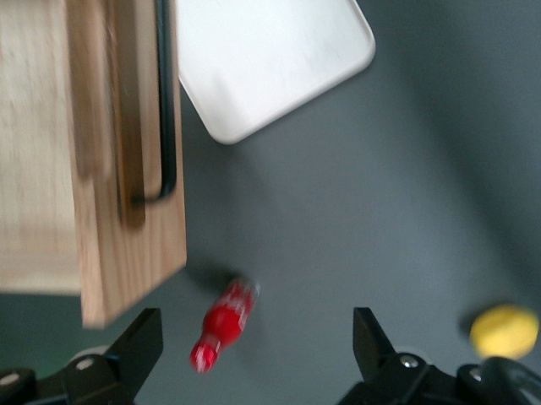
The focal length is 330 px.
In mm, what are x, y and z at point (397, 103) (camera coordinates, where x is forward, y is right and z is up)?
(458, 174, 141)

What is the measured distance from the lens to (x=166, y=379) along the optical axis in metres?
0.572

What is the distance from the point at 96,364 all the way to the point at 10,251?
310 millimetres

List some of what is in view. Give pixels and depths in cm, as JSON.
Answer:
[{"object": "bottle", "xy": [224, 324], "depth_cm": 38.9}]

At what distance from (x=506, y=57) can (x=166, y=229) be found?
483 mm

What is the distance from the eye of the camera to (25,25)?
299mm

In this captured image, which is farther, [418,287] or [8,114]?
[418,287]

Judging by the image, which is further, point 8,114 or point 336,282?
point 336,282

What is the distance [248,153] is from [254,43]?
0.161 metres

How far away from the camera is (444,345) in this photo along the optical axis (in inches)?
19.52

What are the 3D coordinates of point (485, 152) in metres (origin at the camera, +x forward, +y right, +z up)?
(0.451, 0.295, 0.071)

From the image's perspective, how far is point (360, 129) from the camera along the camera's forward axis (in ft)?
1.542

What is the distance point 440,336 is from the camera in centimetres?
49.5

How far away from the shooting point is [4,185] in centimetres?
31.9

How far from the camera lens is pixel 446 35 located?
43.7 cm

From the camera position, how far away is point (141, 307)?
560mm

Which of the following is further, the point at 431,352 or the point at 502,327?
the point at 431,352

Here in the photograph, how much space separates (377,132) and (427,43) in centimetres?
13.4
